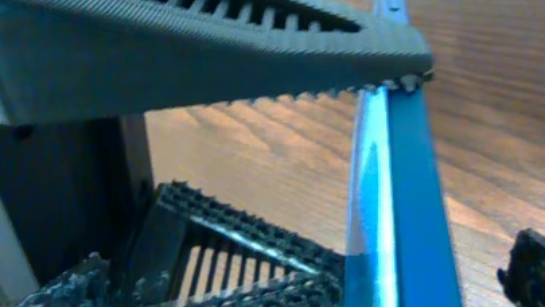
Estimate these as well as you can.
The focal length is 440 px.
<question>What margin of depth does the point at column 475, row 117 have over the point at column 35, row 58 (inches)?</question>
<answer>About 7.6 in further away.</answer>
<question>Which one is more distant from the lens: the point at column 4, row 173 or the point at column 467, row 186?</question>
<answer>Farther: the point at column 467, row 186</answer>
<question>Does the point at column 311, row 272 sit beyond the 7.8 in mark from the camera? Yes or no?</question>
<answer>No.</answer>
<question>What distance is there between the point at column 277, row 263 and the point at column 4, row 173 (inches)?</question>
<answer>They're about 3.3 in apart.</answer>
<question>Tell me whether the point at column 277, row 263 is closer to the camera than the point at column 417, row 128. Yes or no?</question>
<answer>No.</answer>
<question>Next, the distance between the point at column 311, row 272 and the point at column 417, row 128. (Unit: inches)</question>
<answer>Somewhere around 3.0 in.</answer>
